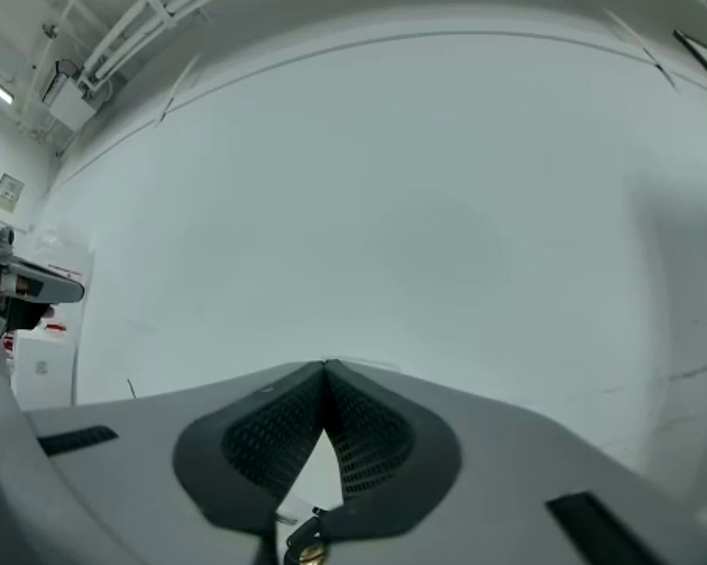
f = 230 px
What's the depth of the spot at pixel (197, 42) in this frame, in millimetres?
About 1215 mm.
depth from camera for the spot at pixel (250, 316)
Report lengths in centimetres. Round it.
About 51 cm.
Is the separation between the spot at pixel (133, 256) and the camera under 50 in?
Yes.
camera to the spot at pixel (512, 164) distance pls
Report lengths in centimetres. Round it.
About 44 cm.
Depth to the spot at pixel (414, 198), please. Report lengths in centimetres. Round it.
About 48 cm.
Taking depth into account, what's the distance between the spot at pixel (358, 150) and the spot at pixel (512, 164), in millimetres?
About 376 mm.
